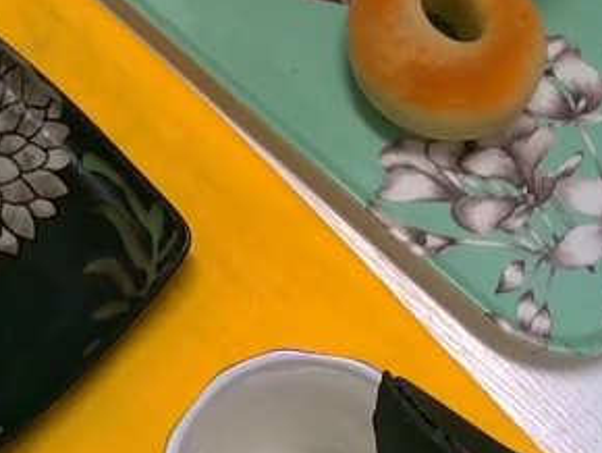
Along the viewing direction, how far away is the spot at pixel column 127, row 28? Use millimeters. About 416 mm.
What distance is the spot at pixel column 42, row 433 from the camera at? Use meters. Maybe 0.340 m.
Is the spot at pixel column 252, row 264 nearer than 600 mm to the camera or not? Yes.
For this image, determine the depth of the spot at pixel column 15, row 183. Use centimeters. Estimated at 38.1 cm.
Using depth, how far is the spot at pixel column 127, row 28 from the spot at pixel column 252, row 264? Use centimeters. It comes to 14.5 cm.
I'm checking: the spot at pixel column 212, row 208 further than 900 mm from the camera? No.
